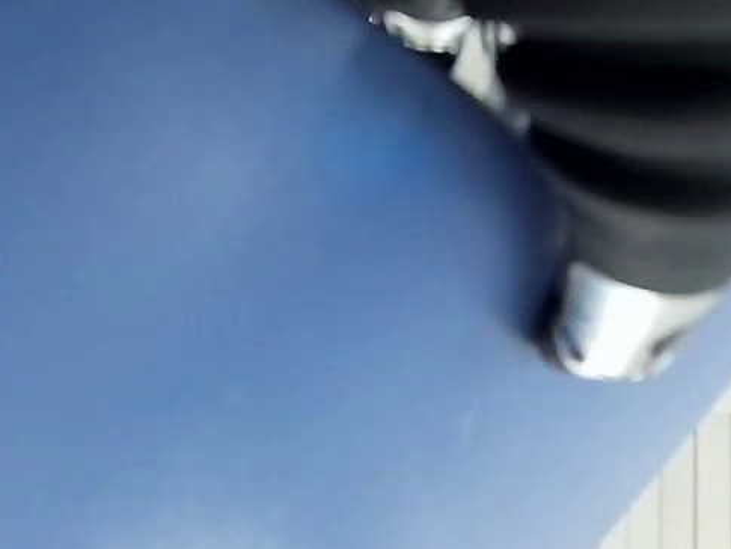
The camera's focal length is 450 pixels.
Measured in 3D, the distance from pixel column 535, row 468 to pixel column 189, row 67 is 125 mm.
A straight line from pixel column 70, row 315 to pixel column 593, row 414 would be 133 mm long.
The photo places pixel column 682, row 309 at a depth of 68 mm.
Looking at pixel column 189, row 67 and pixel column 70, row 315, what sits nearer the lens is pixel column 189, row 67.
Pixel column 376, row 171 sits 75 mm from the camera.
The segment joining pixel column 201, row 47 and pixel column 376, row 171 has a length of 30 mm.
